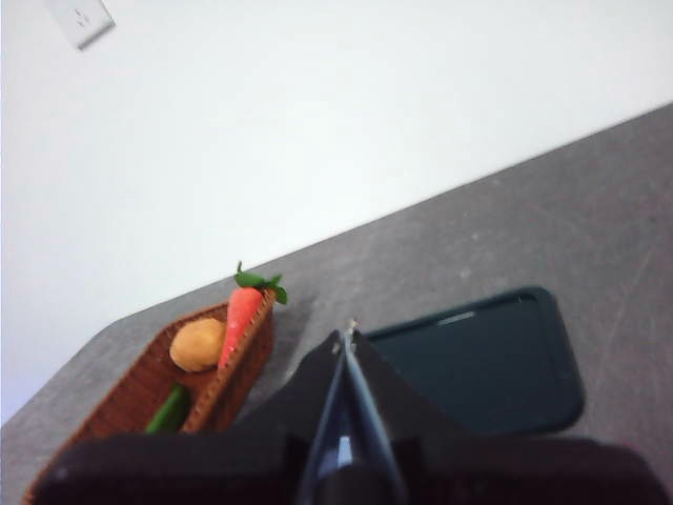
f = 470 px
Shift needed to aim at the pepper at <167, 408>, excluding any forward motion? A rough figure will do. 7 inches left and 11 inches down
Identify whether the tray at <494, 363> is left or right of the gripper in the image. Right
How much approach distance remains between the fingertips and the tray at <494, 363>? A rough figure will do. 9 inches
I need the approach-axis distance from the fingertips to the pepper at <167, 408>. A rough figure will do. 12 inches
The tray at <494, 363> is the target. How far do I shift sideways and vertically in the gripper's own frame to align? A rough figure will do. 5 inches right and 6 inches down
